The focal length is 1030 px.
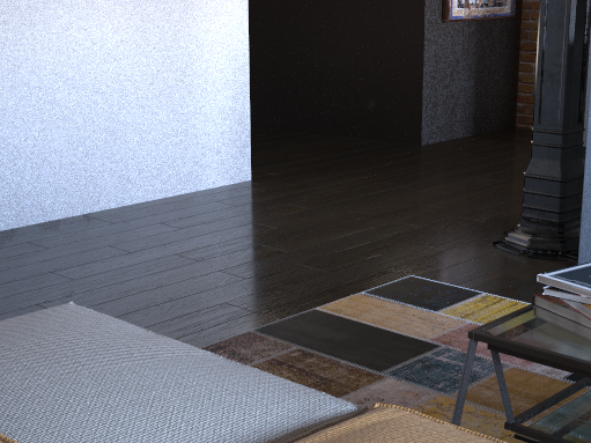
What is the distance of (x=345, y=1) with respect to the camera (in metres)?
6.78

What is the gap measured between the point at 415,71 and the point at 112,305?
3.59 m

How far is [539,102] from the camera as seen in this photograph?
398 centimetres

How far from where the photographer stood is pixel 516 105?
730 centimetres

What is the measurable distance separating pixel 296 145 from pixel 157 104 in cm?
179

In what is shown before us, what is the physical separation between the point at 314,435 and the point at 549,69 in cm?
271

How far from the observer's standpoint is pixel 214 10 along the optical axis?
5.12m

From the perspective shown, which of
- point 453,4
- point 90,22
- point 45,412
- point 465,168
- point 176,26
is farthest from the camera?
point 453,4

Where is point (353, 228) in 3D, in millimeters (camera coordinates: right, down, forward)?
(249, 31, 4431)

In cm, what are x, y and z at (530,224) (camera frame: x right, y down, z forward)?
(93, 1, 408)

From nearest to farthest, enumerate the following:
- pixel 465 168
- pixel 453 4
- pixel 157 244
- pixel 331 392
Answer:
pixel 331 392 → pixel 157 244 → pixel 465 168 → pixel 453 4

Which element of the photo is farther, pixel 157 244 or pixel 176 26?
pixel 176 26

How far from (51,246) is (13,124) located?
61 centimetres

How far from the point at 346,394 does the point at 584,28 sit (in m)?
1.98

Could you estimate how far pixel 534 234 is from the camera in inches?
158

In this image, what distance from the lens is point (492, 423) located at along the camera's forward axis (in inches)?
97.1

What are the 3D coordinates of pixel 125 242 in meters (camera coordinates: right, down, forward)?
(-0.70, 0.09, 4.22)

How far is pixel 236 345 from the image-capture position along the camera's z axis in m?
3.00

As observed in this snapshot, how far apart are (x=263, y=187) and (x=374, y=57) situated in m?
1.80

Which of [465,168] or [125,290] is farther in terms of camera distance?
[465,168]

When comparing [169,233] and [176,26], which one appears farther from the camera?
[176,26]

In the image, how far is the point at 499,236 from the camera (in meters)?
4.24

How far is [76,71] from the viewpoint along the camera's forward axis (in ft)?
15.0
